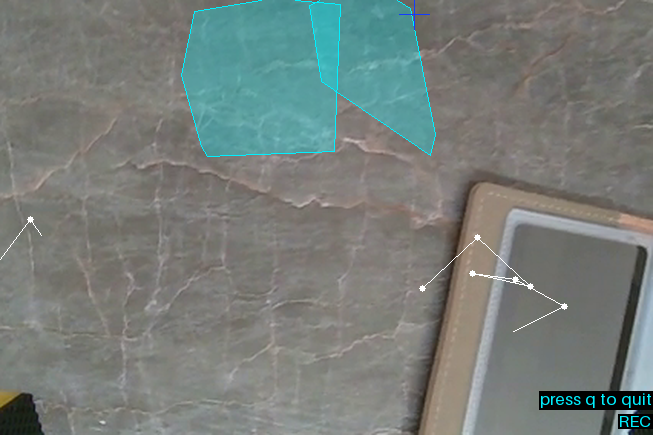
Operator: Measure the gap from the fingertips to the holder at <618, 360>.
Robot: roughly 16.5 centimetres
